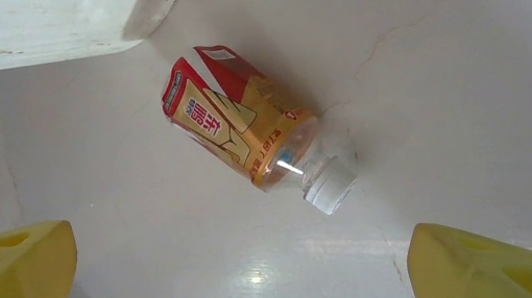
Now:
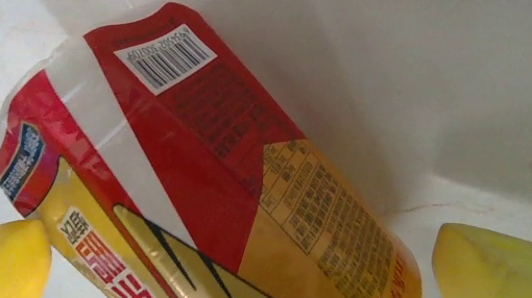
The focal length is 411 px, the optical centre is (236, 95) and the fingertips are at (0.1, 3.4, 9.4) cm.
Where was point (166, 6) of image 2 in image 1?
[217, 45]
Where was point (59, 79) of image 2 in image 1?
[186, 57]
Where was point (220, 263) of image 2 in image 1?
[235, 100]
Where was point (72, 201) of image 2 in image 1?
[190, 95]
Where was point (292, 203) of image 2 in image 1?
[258, 86]
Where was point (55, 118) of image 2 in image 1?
[185, 67]
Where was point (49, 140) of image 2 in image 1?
[184, 74]
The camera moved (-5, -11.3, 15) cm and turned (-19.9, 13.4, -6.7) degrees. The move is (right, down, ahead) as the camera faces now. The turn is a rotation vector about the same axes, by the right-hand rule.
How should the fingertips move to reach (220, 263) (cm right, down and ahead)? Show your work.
Match in image 1: (235, 100)
Lens distortion: small
With the camera's turn undone = (235, 100) rotated by (19.9, -13.4, 6.7) degrees = (142, -57)
Parallax in y = -57 − 263 = -320 px
Pixels from centre = -57 − 95 = -152 px
Depth = (focal length × move down − pixels from centre × move ahead) / parallax = (411 × (-11.3) − (-152) × 15) / (-320) = (-4644.3 − (-2280)) / (-320) = -2364.3 / (-320) = 7.4 cm
Right of the camera = (x − centre x) × depth / focal length = (220 − 236) × 7.4 / 411 = -0.3 cm
Down from the camera = (y − centre y) × depth / focal length = (263 − 95) × 7.4 / 411 = 3.0 cm
From the fingertips = (right, down, depth) − fingertips = (-0.3, 3.0, 7.4) − (0.1, 3.4, 9.4) = (-0.4, -0.4, -2.0) cm
Between the fingers? maybe
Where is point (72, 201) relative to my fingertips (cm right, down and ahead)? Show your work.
Match in image 1: (190, 95)
Lens distortion: small
With the camera's turn undone = (190, 95) rotated by (19.9, -13.4, 6.7) degrees = (90, -71)
Parallax in y = -71 − 201 = -272 px
Pixels from centre = -71 − 95 = -166 px
Depth = (focal length × move down − pixels from centre × move ahead) / parallax = (411 × (-11.3) − (-166) × 15) / (-272) = (-4644.3 − (-2490)) / (-272) = -2154.3 / (-272) = 7.9 cm
Right of the camera = (x − centre x) × depth / focal length = (72 − 236) × 7.9 / 411 = -3.2 cm
Down from the camera = (y − centre y) × depth / focal length = (201 − 95) × 7.9 / 411 = 2.0 cm
From the fingertips = (right, down, depth) − fingertips = (-3.2, 2.0, 7.9) − (0.1, 3.4, 9.4) = (-3.3, -1.4, -1.5) cm
Between the fingers? no
